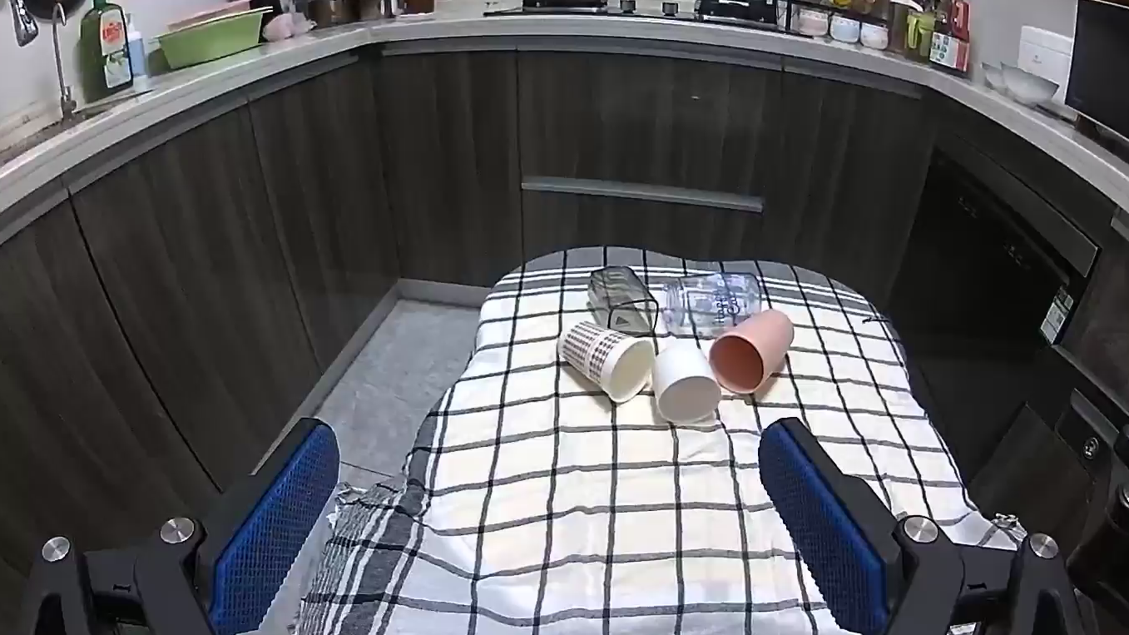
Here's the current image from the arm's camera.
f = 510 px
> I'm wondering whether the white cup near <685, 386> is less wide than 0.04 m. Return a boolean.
false
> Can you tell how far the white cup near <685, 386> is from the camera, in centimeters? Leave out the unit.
49.2
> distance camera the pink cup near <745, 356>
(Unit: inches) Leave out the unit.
21.9
